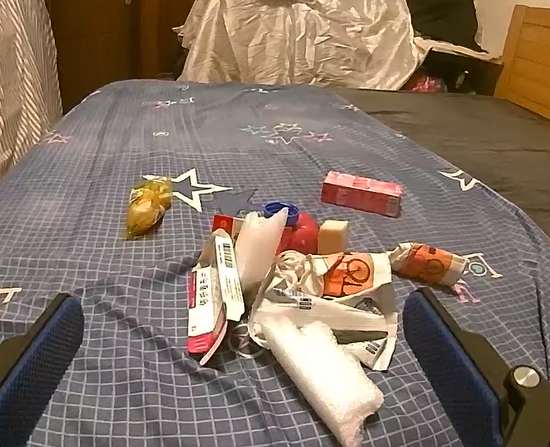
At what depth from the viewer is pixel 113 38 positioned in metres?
2.259

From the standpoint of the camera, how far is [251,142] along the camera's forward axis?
81.1 cm

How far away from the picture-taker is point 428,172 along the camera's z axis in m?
0.756

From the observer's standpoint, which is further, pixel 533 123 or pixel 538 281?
pixel 533 123

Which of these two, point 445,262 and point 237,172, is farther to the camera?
point 237,172

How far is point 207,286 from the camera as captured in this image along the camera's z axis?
0.364 meters

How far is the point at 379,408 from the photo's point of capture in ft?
0.899

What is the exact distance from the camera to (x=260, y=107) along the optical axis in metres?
1.074

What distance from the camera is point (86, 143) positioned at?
72.1 cm

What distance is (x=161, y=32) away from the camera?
1.899 metres

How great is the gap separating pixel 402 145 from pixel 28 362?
92.4cm

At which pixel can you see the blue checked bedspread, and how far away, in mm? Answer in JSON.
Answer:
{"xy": [128, 430], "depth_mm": 239}

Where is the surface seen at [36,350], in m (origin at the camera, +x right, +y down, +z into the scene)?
(-0.057, 0.032, 0.078)

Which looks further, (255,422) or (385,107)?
(385,107)

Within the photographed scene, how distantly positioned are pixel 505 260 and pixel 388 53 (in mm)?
1458

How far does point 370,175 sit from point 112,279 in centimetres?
50.3

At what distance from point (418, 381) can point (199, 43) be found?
5.095 ft

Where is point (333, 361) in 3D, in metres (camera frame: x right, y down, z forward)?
(0.046, 0.106, 0.282)
